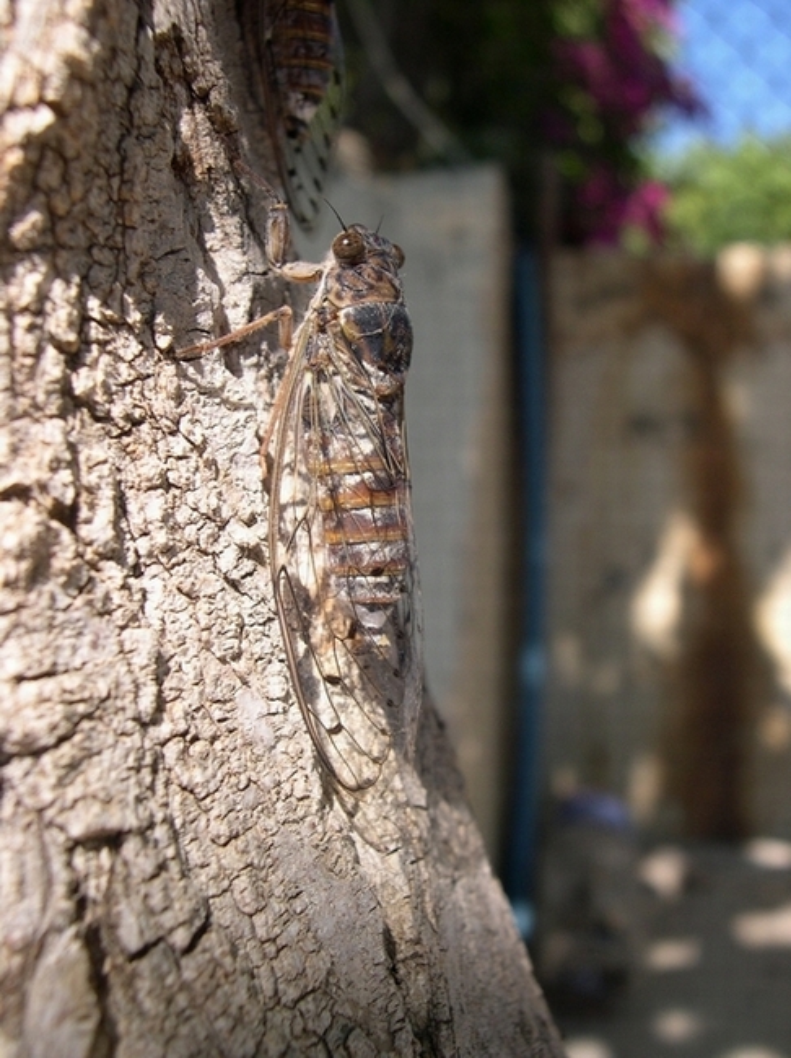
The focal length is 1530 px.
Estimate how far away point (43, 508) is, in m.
0.09
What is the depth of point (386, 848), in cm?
10.0
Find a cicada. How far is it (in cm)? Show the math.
Pixel: (347, 502)
Edge pixels: (337, 238), (357, 790)
Apparent size = sqrt((357 - 337)^2 + (790 - 238)^2) = 552 px
Physical size: about 4.3 cm
Distance = focal length * physical size / apparent size = 1530 * 4.3 / 552 = 11.9 cm
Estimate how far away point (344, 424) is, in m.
0.13
